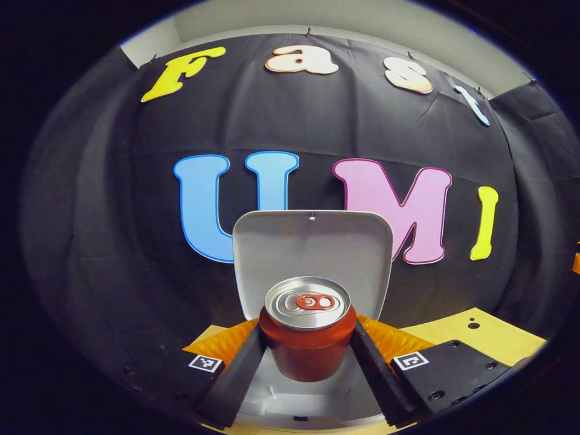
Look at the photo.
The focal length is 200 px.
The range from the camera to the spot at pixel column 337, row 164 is 43.8 centimeters.
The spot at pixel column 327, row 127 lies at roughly 43.5 centimeters from the camera.
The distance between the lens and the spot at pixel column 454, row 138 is 39.8 centimeters.
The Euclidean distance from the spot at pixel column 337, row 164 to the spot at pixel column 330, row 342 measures 42.7 centimeters.
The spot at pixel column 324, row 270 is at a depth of 22.4 centimeters.
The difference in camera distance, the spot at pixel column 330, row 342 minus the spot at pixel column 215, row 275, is -39.4 centimeters.
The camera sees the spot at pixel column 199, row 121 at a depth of 44.1 centimeters.
